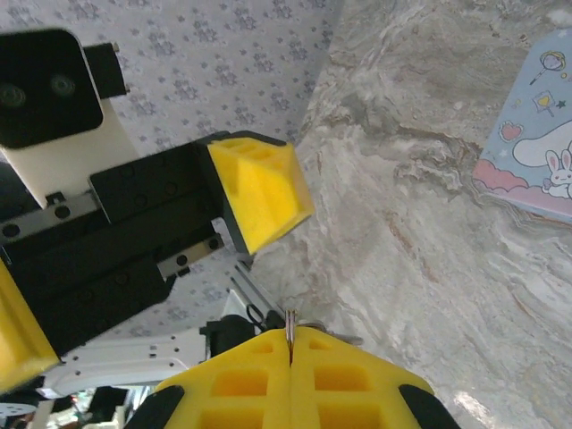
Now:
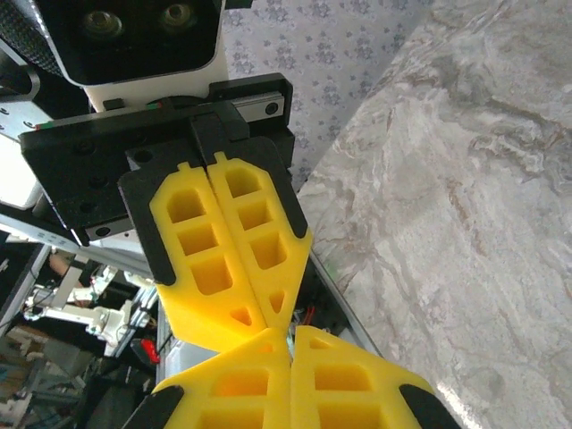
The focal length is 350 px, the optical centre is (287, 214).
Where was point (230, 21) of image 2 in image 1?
[143, 112]
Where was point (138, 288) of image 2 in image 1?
[125, 391]
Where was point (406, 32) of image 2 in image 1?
[314, 77]
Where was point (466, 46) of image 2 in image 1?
[365, 82]
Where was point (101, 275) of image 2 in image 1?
[82, 391]
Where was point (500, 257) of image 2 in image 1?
[451, 281]
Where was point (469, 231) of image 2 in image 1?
[417, 260]
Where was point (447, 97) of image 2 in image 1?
[363, 132]
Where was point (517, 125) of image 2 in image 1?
[428, 147]
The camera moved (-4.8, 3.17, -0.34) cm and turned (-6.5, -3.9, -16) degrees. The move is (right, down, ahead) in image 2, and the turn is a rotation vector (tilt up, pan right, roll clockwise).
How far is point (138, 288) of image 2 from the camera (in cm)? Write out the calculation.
In image 1: (125, 391)
Lens distortion: small
Corrected for the turn = (125, 391) rotated by (6.5, 3.9, 16) degrees = (125, 296)
Parallax in x = 125 - 138 = -13 px
Pixels from centre = 125 - 287 = -162 px
Depth = (focal length · move right - pixels from centre · move ahead) / parallax = (350 · (-4.8) - (-162) · (-0.34)) / (-13) = (-1680 - 55.08) / (-13) = -1735.08 / (-13) = 133.5 cm
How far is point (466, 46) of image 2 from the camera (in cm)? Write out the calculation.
In image 1: (365, 82)
Lens distortion: small
Corrected for the turn = (365, 82) rotated by (6.5, 3.9, 16) degrees = (436, 64)
Parallax in x = 436 - 466 = -30 px
Pixels from centre = 436 - 287 = 149 px
Depth = (focal length · move right - pixels from centre · move ahead) / parallax = (350 · (-4.8) - 149 · (-0.34)) / (-30) = (-1680 - (-50.66)) / (-30) = -1629.34 / (-30) = 54.3 cm
